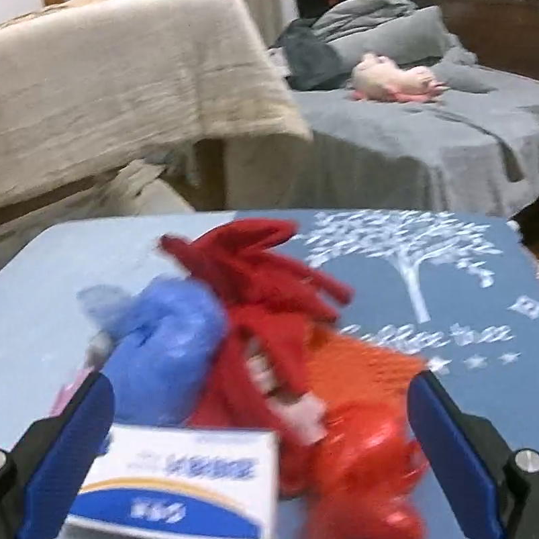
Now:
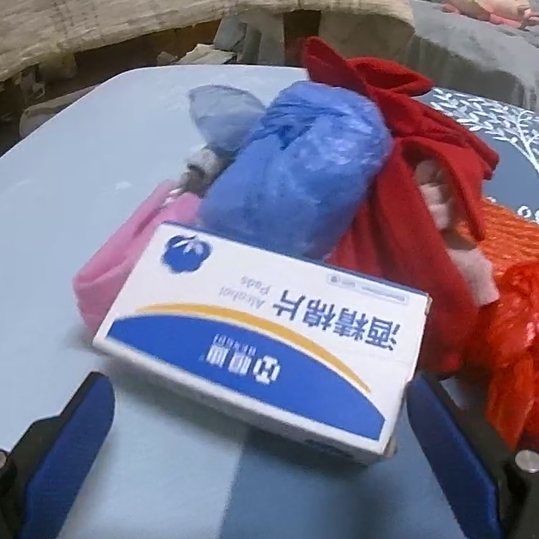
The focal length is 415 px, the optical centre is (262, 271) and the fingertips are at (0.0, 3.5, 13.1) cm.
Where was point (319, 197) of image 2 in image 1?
[169, 383]
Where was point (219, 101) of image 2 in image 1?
[101, 297]
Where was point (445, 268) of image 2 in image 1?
[273, 421]
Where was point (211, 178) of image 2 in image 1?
[104, 359]
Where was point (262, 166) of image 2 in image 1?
[126, 362]
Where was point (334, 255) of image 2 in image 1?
[194, 420]
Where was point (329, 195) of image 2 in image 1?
[176, 381]
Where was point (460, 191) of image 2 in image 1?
[280, 358]
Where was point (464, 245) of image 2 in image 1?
[291, 398]
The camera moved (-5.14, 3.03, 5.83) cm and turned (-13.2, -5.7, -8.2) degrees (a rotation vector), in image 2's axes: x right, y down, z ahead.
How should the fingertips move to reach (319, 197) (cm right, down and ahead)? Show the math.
Same point in image 1: (169, 383)
Lens distortion: small
Without the rotation = (169, 383) rotated by (13.2, 5.7, 8.2) degrees = (206, 273)
Shift in x = 206 - 319 = -113 px
Pixels from centre = 206 - 262 = -56 px
Depth = (focal length × move right - pixels from centre × move ahead) / shift = (415 × (-5.14) - (-56) × 5.83) / (-113) = (-2133.1 - (-326.48)) / (-113) = -1806.62 / (-113) = 16.0 cm
Right of the camera = (x - centre x) × depth / focal length = (319 - 262) × 16.0 / 415 = 2.2 cm
Down from the camera = (y - centre y) × depth / focal length = (197 - 271) × 16.0 / 415 = -2.9 cm
From the fingertips = (right, down, depth) - fingertips = (2.2, -2.9, 16.0) - (0.0, 3.5, 13.1) = (2.2, -6.4, 2.9) cm
Between the fingers? no
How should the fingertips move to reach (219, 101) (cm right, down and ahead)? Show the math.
Same point in image 1: (101, 297)
Lens distortion: too large to triangulate
Depth ≈ 19.1 cm
Right of the camera ≈ -2.1 cm
Down from the camera ≈ -8.4 cm
From the fingertips = (right, down, depth) - fingertips = (-2.1, -8.4, 19.1) - (0.0, 3.5, 13.1) = (-2.1, -11.9, 6.0) cm
Between the fingers? no
